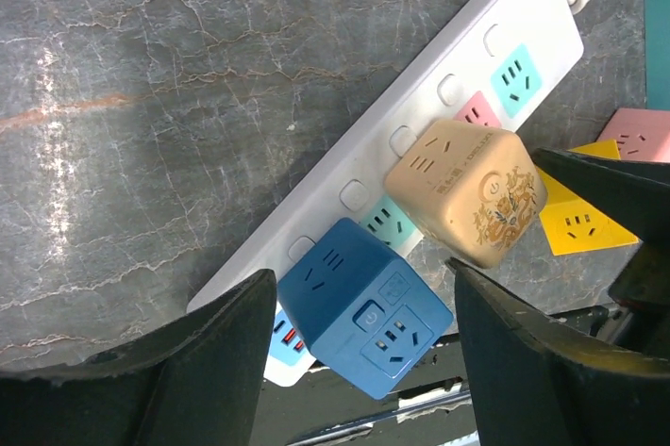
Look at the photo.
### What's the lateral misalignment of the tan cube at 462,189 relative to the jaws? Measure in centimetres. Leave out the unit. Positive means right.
+4.5

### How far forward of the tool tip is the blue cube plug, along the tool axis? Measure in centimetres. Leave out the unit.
0.7

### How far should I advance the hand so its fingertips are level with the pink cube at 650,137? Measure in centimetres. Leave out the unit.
17.8

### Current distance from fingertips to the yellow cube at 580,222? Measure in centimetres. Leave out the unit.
21.0

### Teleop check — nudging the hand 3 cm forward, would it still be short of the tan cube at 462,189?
Yes.

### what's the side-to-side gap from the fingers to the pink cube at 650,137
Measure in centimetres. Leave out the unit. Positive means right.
+22.7

